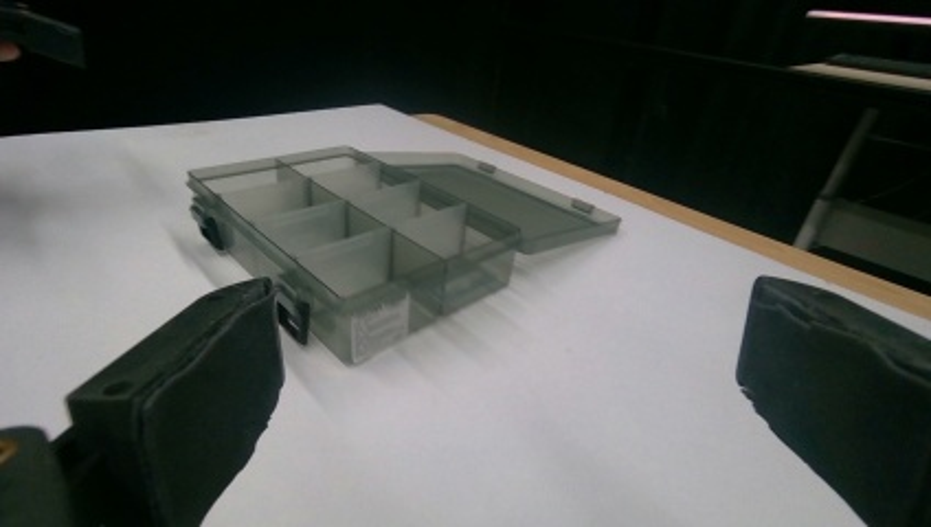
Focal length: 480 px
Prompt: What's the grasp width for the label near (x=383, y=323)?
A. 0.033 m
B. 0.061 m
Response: A

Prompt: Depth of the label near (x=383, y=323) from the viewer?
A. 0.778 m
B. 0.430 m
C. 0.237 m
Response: C

